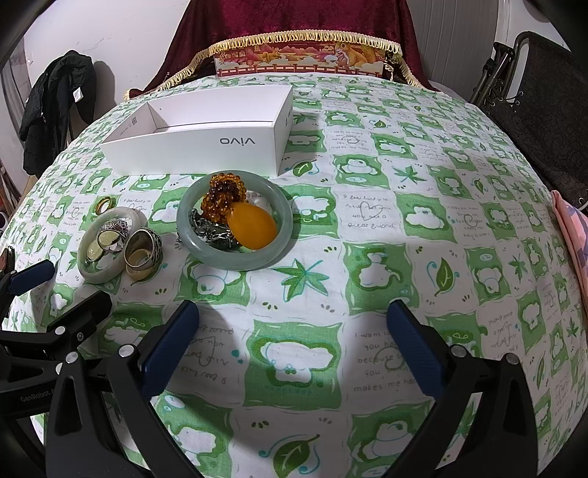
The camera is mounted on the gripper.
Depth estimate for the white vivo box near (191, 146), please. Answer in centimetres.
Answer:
Roughly 15.4 cm.
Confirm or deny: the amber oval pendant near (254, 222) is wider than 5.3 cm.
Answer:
No.
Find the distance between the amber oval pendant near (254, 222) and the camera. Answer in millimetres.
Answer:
Roughly 124 mm.
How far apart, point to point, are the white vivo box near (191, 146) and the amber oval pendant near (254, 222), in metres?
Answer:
Roughly 0.091 m.
